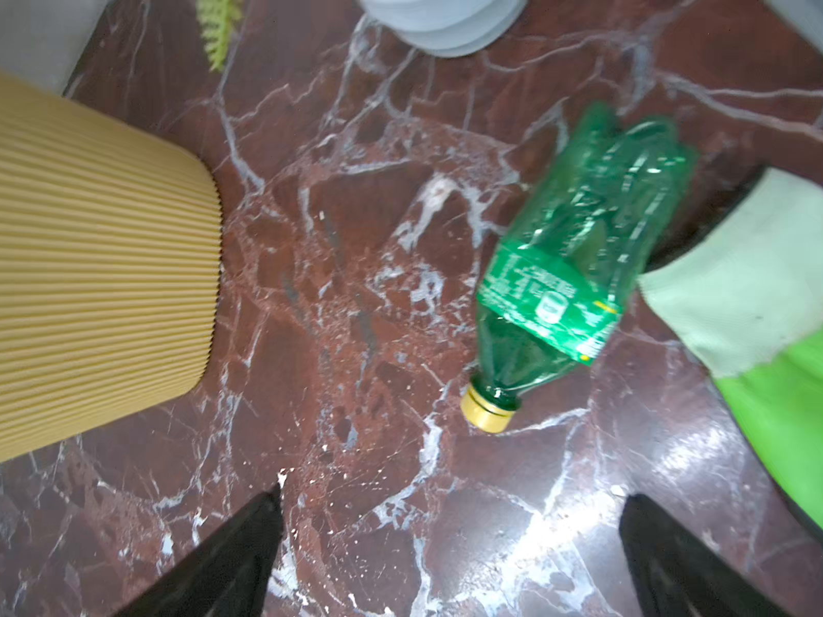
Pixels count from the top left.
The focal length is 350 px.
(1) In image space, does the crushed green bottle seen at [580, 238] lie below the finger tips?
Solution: No
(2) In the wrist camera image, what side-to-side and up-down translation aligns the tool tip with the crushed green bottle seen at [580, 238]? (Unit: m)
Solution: Right 0.064 m, up 0.043 m
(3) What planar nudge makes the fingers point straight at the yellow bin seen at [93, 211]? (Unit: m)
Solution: Left 0.196 m, up 0.047 m
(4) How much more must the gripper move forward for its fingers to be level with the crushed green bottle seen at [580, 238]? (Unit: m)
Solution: 0.096 m
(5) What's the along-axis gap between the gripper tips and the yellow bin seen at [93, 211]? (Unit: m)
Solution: 0.139 m
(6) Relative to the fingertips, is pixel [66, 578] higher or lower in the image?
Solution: Lower
